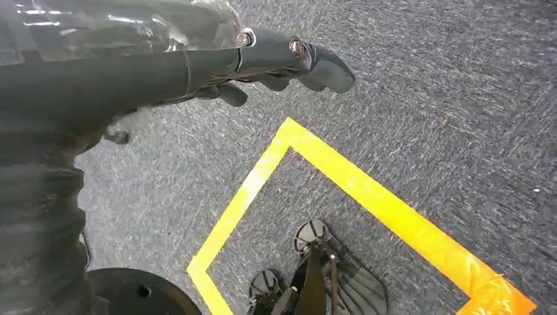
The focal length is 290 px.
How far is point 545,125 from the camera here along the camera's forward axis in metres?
0.357

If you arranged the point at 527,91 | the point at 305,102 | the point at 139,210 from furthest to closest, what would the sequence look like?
the point at 139,210 → the point at 305,102 → the point at 527,91

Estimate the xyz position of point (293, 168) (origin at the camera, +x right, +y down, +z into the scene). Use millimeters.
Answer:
(28, 17, 502)

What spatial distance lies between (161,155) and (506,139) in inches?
24.87

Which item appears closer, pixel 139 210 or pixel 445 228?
pixel 445 228

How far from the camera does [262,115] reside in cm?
54.1

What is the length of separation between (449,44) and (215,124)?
0.428 metres

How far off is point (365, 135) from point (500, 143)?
176 mm

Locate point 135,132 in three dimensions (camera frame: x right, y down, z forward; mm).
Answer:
(-348, -66, 695)

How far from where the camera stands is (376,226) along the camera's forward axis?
43.3 centimetres

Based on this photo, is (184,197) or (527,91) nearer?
(527,91)

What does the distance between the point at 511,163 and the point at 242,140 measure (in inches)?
16.56

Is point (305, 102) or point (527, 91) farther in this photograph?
point (305, 102)

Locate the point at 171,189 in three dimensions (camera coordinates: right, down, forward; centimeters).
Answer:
(-23.2, 6.7, 62.5)

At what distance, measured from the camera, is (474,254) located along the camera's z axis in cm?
37.6

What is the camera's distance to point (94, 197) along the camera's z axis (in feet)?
2.444

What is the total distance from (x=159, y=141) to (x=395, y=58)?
0.518 metres

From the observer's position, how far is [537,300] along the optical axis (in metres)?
0.345

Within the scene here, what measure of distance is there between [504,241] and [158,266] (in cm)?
62.4

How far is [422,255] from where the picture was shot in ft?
1.322

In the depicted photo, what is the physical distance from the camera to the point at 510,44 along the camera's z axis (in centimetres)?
38.0

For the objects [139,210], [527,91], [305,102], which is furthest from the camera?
[139,210]

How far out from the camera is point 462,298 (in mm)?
377
